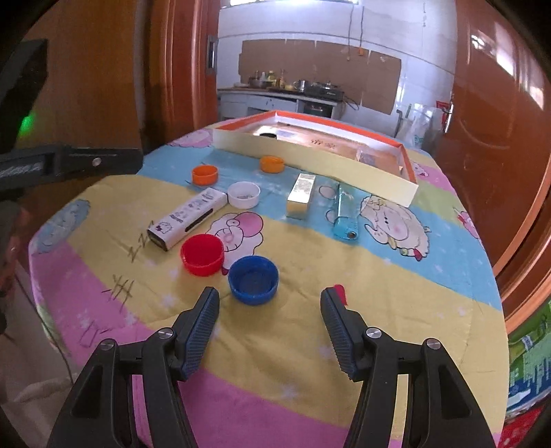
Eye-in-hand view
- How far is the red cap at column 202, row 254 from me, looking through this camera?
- Roughly 0.148 m
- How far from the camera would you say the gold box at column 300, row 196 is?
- Roughly 0.183 m
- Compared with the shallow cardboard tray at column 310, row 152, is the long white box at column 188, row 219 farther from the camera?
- No
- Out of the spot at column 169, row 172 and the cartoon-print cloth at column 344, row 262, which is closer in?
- The cartoon-print cloth at column 344, row 262
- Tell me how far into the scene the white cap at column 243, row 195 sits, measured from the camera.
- Roughly 0.208 m
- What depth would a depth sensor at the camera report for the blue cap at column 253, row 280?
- Roughly 0.133 m
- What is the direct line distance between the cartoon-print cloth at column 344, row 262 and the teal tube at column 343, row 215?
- Roughly 0.047 m
